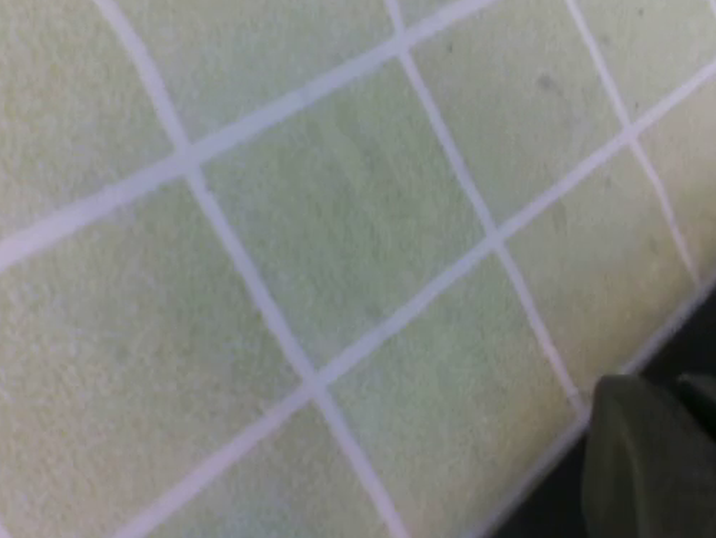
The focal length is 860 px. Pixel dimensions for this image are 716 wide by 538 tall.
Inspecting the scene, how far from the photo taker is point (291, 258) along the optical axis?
132 mm

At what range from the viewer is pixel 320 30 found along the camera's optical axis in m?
0.140

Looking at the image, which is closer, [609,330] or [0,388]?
[0,388]

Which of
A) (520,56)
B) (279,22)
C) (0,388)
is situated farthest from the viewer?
(520,56)

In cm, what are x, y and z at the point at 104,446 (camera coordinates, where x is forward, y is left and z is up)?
(11.3, 3.3, -2.3)

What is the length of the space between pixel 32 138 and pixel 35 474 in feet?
0.140

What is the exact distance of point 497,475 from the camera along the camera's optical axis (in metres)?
0.152

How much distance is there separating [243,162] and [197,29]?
0.020m

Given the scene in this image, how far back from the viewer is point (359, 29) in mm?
144

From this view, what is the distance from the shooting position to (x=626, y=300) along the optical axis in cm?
17.8

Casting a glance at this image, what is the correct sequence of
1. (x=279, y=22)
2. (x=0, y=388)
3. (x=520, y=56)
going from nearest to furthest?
(x=0, y=388) < (x=279, y=22) < (x=520, y=56)

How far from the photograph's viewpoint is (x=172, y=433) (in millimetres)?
118

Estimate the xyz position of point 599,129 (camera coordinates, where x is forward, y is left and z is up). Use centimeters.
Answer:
(17.8, -4.9, 2.8)

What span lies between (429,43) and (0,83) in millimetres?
75

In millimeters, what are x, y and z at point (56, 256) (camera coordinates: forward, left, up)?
(111, 39, 2)

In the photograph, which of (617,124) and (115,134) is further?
(617,124)

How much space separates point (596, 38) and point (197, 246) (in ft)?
0.336

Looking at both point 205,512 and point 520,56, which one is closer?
point 205,512

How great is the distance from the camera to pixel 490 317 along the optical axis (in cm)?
15.5

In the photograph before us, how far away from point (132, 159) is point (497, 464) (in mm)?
81

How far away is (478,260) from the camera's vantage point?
0.155m

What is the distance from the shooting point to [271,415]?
0.419 ft

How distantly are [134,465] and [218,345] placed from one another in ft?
0.066
